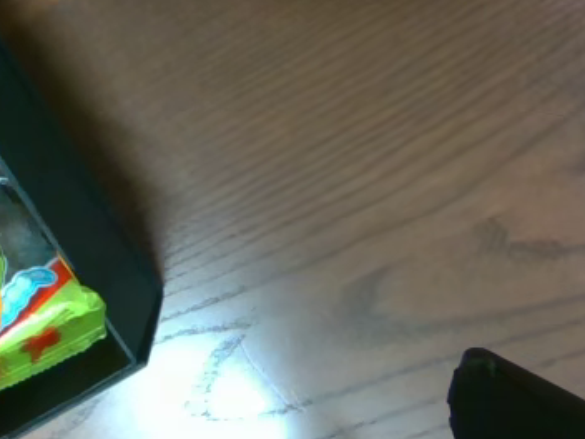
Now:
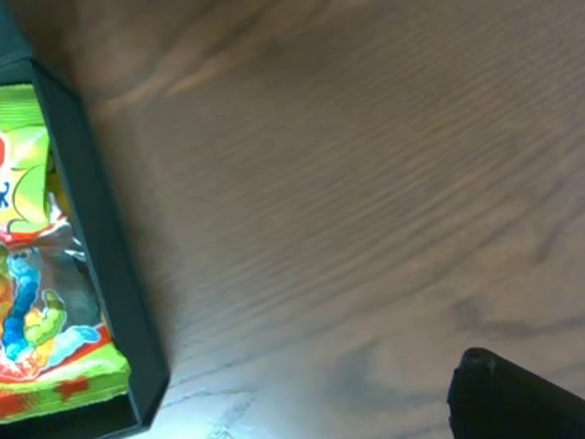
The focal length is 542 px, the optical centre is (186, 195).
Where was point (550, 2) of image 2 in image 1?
out of view
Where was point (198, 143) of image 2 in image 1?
[175, 34]
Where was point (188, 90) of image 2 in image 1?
out of view
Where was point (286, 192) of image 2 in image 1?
[285, 93]
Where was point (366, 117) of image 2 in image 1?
out of view
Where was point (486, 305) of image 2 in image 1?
[515, 222]
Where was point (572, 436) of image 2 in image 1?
on the gripper
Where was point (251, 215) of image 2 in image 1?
[243, 123]
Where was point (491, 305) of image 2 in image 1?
[521, 222]
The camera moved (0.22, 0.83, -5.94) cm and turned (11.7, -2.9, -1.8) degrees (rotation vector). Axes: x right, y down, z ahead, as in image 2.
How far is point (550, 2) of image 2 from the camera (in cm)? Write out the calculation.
Same point in image 1: out of view, so can't triangulate
Depth by eye ~ 31.0 cm
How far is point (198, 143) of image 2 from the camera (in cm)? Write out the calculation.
Same point in image 1: (175, 34)
Lens distortion: small
Corrected for the turn = (175, 34) rotated by (-11.7, 2.9, 1.8) degrees = (206, 149)
Parallax in x = 206 - 198 = 8 px, too small to triangulate
Depth by eye ~ 32.4 cm
